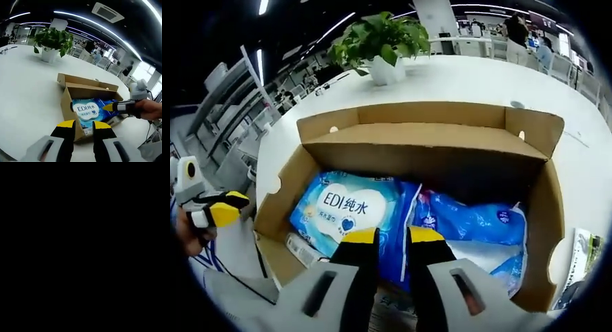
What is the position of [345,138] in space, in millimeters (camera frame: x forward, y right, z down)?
(167, -55, -29)

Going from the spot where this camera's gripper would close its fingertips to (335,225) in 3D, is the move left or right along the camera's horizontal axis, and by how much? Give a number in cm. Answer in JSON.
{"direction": "left", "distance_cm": 7.6}

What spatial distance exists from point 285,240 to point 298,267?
0.054 m

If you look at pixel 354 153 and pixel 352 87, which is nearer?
pixel 354 153

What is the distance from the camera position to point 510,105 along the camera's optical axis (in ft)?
0.766

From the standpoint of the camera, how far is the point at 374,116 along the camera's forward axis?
284 mm

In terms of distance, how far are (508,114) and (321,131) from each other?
30.5 centimetres

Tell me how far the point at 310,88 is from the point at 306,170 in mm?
5853

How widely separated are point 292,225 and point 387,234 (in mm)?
150

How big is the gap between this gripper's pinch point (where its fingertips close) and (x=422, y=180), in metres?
0.044

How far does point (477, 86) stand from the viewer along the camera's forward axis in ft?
1.048

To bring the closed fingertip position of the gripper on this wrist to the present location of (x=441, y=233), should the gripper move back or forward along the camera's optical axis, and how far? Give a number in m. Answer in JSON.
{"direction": "back", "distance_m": 0.023}

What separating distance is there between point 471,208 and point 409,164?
0.070m

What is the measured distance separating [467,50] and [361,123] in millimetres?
2955

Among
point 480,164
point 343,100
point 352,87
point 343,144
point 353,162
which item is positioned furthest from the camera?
point 352,87

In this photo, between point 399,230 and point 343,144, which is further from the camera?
point 343,144

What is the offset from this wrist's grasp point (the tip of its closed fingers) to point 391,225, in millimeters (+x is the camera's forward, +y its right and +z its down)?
(1, -12, 3)

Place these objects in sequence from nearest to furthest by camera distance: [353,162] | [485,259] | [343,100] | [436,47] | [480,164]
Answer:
1. [485,259]
2. [480,164]
3. [353,162]
4. [343,100]
5. [436,47]

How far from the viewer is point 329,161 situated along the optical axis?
0.192 m

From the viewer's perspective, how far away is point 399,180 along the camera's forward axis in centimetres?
15.2

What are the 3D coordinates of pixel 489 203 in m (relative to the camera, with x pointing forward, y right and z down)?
(0.106, 0.089, 0.036)

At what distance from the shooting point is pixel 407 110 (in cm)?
25.1

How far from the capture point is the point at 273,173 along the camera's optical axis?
0.366 meters

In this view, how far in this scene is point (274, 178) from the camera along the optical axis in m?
0.341

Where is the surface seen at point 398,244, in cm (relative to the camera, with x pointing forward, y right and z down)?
(11.1, 0.6, 6.9)

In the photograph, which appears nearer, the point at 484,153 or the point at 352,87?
the point at 484,153

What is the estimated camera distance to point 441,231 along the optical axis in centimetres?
10.5
